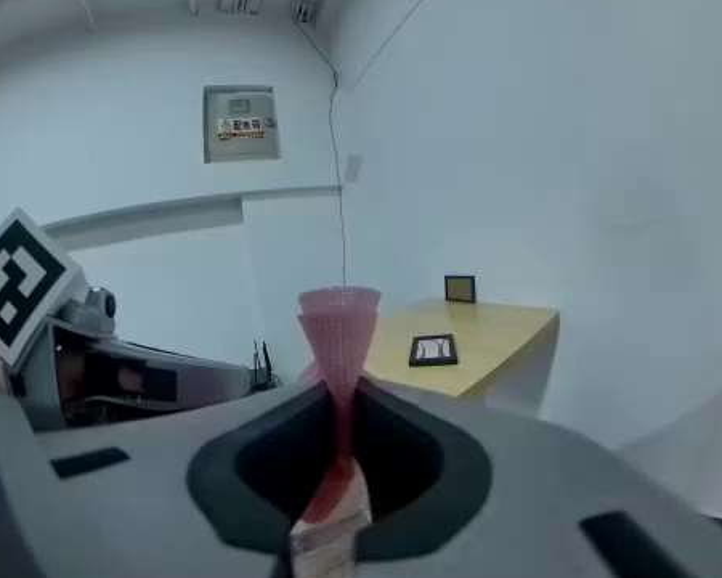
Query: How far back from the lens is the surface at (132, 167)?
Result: About 0.906 m from the camera.
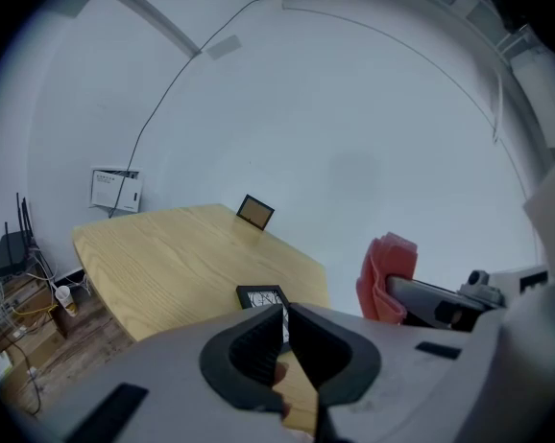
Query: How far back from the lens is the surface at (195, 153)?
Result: About 0.696 m from the camera.
